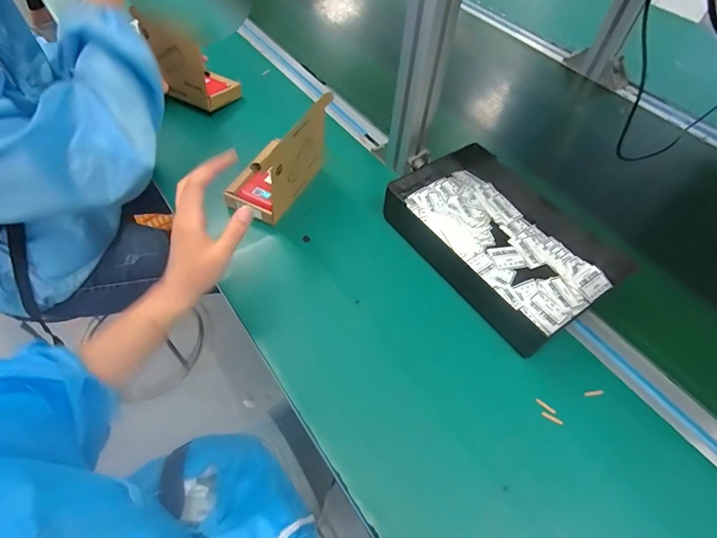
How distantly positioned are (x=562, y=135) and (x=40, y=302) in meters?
1.026

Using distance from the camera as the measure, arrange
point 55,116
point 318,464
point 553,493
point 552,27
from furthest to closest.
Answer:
point 552,27 → point 318,464 → point 55,116 → point 553,493

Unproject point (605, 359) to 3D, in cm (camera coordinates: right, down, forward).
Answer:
(26.4, 9.8, 47.6)

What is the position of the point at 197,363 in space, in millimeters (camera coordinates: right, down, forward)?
(-478, 278, 1219)

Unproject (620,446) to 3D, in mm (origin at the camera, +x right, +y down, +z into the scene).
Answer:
(249, 170, 425)

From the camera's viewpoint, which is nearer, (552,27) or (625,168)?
(625,168)

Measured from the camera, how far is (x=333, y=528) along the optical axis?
3.334 feet

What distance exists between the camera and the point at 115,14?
1.526 ft

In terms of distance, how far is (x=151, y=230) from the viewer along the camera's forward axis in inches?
31.92

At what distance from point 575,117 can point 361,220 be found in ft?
1.760

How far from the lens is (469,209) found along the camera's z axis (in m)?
0.568

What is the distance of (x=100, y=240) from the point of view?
71.6 centimetres

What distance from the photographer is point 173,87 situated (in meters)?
0.662

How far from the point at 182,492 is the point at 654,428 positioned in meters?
0.487

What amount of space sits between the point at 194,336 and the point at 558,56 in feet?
3.687

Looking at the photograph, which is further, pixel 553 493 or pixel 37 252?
pixel 37 252

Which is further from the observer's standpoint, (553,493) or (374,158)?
(374,158)

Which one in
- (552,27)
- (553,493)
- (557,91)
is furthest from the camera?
(552,27)

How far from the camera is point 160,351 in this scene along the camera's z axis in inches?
46.82

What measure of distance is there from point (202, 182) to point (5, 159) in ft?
0.671

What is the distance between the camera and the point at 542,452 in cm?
42.3

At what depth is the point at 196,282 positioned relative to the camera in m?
0.413

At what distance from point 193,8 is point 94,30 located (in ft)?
2.161
